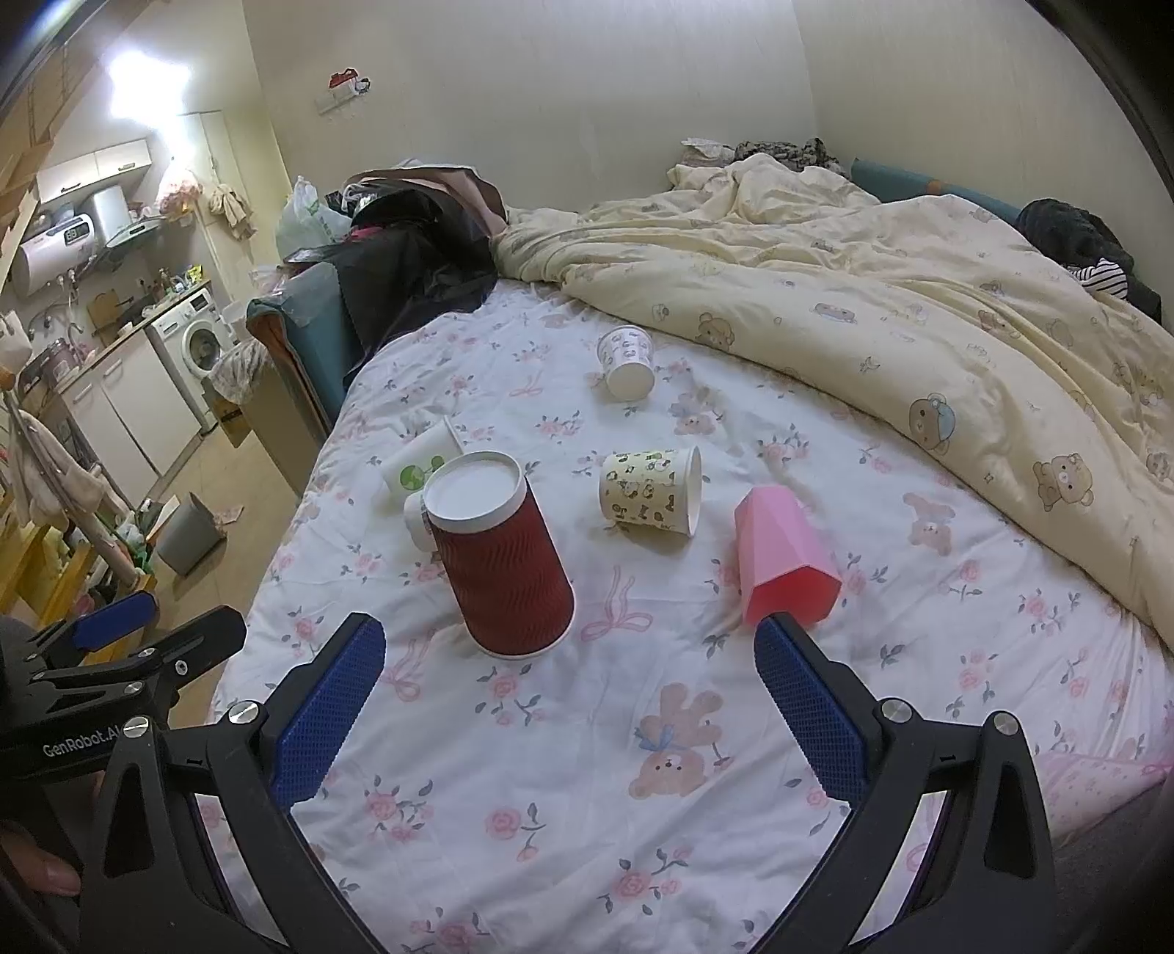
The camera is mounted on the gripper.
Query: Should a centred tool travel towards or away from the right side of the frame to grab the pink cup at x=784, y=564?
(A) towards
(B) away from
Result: A
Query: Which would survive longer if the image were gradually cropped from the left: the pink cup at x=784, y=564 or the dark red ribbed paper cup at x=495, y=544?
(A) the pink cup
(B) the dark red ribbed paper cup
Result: A
